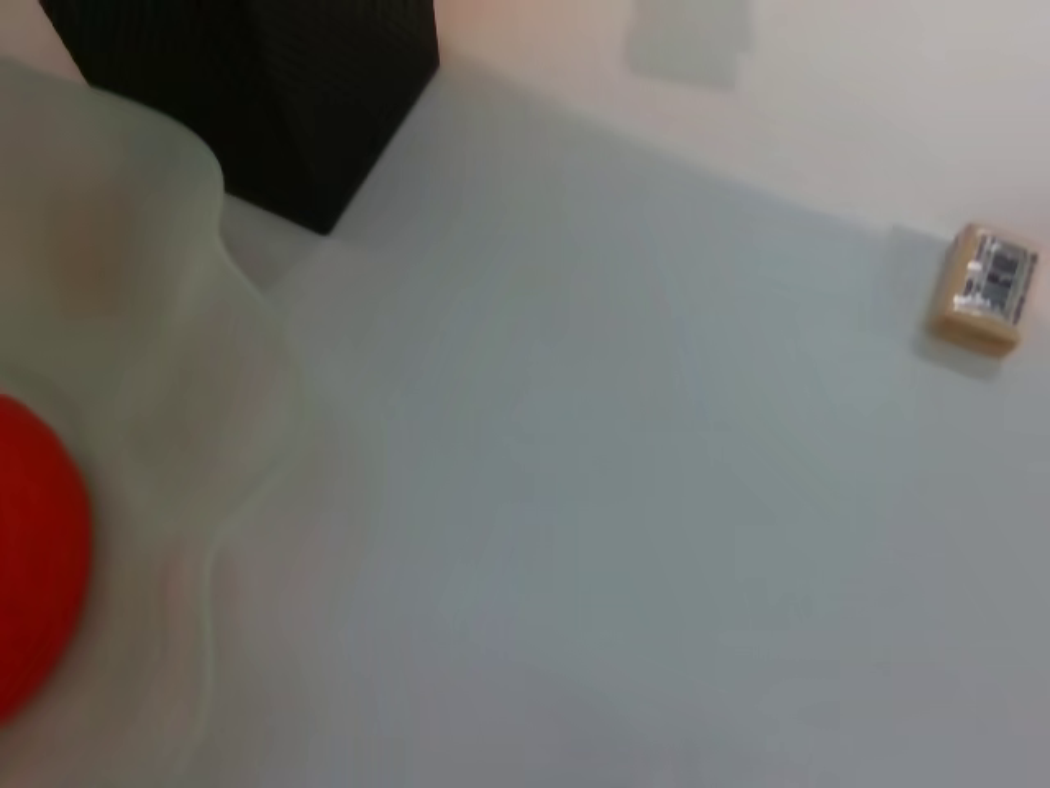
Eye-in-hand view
The move from the eraser at [986, 288] to the orange at [33, 557] in camera left/right, up/down and forward/back is 24.2 cm left, 6.8 cm down and 4.3 cm back.
The photo shows the fruit plate at [146, 330], relative to the eraser, on the left.
Looking at the image, the fruit plate at [146, 330] is positioned relative to the orange at [33, 557] in this vertical direction: up.
